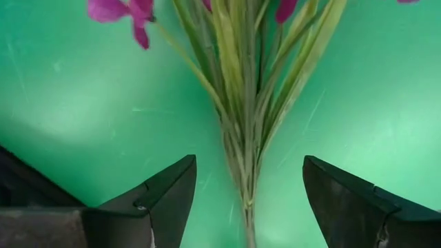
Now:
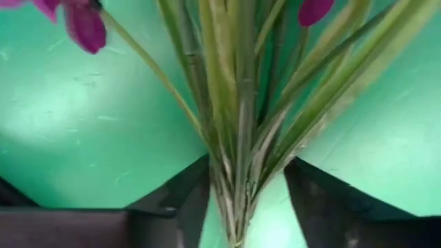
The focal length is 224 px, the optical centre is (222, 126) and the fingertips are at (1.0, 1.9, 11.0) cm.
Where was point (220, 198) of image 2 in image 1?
[232, 161]
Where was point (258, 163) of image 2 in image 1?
[259, 125]
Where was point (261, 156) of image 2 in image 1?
[261, 118]
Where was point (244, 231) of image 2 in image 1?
[253, 191]
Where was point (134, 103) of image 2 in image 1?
[159, 93]
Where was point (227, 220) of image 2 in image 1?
[240, 176]
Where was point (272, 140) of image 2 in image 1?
[268, 105]
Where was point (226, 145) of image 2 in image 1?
[236, 111]
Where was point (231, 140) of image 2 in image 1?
[239, 108]
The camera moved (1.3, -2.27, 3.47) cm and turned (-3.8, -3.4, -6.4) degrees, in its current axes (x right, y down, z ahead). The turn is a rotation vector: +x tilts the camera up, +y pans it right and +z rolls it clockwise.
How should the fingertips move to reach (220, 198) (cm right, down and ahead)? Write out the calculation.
Same point in image 1: (232, 161)
Lens distortion: small
Corrected for the turn = (232, 161) rotated by (3.8, 3.4, 6.4) degrees = (242, 148)
Disparity in y = 148 - 198 = -50 px
Pixels from centre = 148 - 126 = 22 px
Depth = (focal length · move down - pixels from centre · move ahead) / disparity = (224 · (-2.27) - 22 · 3.47) / (-50) = (-508.48 - 76.34) / (-50) = -584.82 / (-50) = 11.7 cm
Right of the camera = (x - centre x) · depth / focal length = (220 - 222) · 11.7 / 224 = -0.1 cm
Down from the camera = (y - centre y) · depth / focal length = (198 - 126) · 11.7 / 224 = 3.8 cm
Offset = (right, down, depth) - fingertips = (-0.1, 3.8, 11.7) - (1.0, 1.9, 11.0) = (-1.1, 1.9, 0.7) cm
If I closed now, would that point be between the fingertips? no
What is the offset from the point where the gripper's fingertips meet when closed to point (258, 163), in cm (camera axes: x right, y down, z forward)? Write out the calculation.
Same point in image 1: (259, 125)
Lens distortion: small
Corrected for the turn = (259, 125) rotated by (3.8, 3.4, 6.4) degrees = (274, 115)
Disparity in y = 115 - 163 = -48 px
Pixels from centre = 115 - 126 = -11 px
Depth = (focal length · move down - pixels from centre · move ahead) / disparity = (224 · (-2.27) - (-11) · 3.47) / (-48) = (-508.48 - (-38.17)) / (-48) = -470.31 / (-48) = 9.8 cm
Right of the camera = (x - centre x) · depth / focal length = (258 - 222) · 9.8 / 224 = 1.6 cm
Down from the camera = (y - centre y) · depth / focal length = (163 - 126) · 9.8 / 224 = 1.6 cm
Offset = (right, down, depth) - fingertips = (1.6, 1.6, 9.8) - (1.0, 1.9, 11.0) = (0.6, -0.3, -1.2) cm
If I closed now, would that point be between the fingertips? yes
